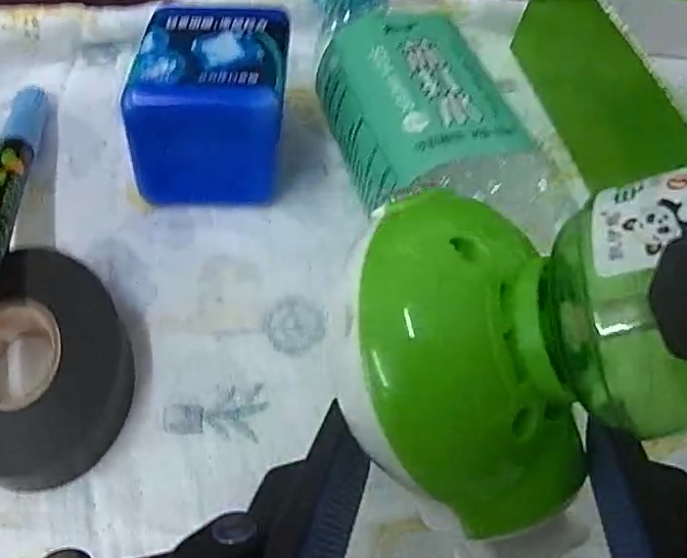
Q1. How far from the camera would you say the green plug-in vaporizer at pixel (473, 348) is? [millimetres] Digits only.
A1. 92

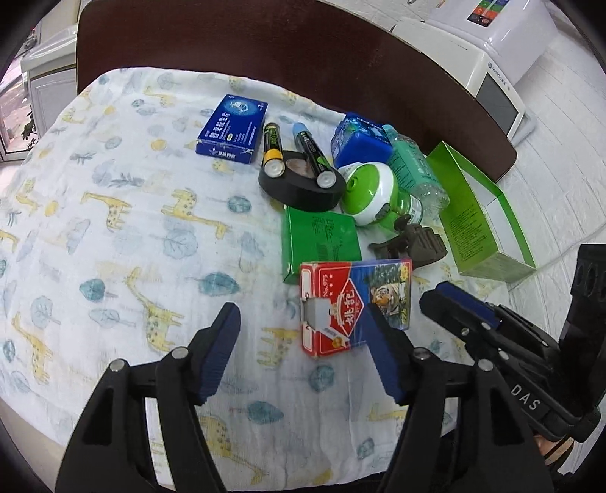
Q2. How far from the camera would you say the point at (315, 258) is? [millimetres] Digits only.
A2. 159

